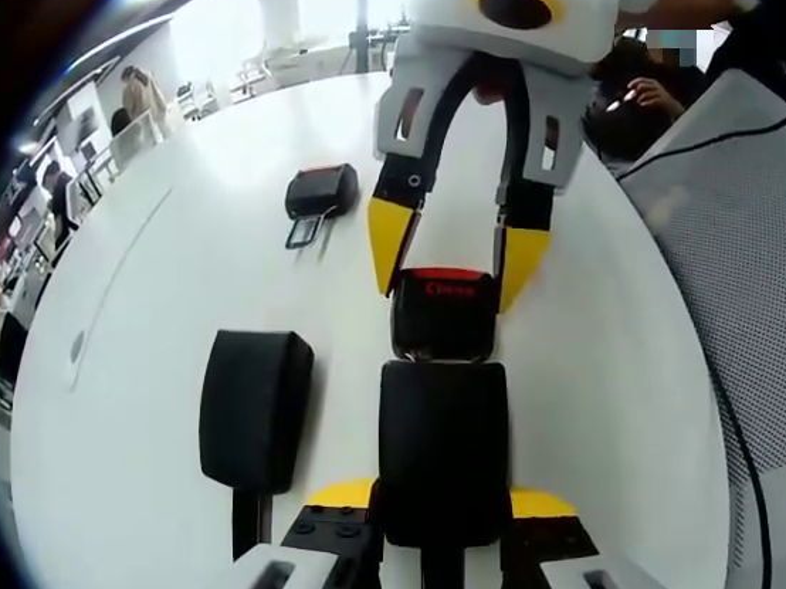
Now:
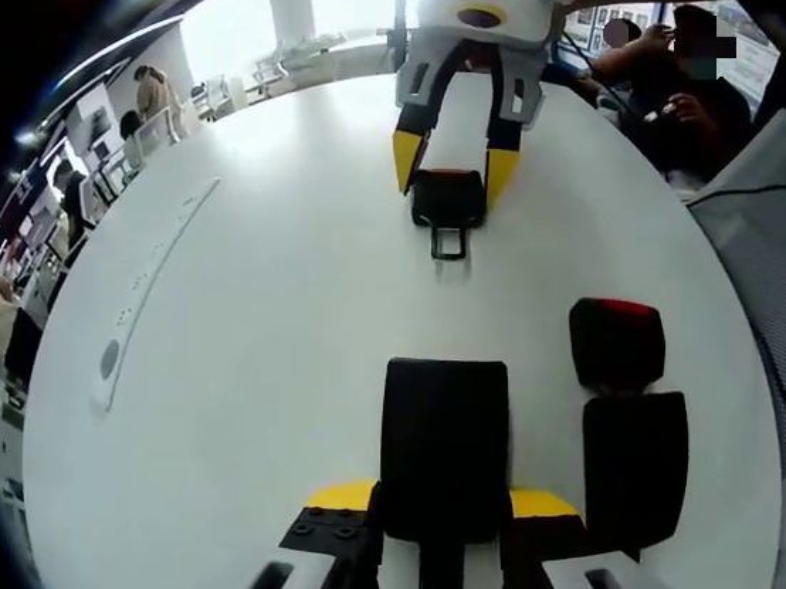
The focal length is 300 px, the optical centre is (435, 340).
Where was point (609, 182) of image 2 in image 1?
hidden
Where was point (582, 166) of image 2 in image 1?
[492, 145]
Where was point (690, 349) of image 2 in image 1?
[583, 322]
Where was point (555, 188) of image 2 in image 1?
[448, 166]
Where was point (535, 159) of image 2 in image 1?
hidden
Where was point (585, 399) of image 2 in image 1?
hidden
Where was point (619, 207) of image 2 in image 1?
hidden
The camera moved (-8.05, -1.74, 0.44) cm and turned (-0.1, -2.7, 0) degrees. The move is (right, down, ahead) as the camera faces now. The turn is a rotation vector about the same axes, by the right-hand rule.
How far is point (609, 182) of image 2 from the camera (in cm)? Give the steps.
Match in image 1: hidden, so can't triangulate
Estimated depth ≈ 22.9 cm
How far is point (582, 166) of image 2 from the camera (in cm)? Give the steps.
Match in image 1: (492, 145)
Lens distortion: too large to triangulate
Estimated depth ≈ 23.9 cm
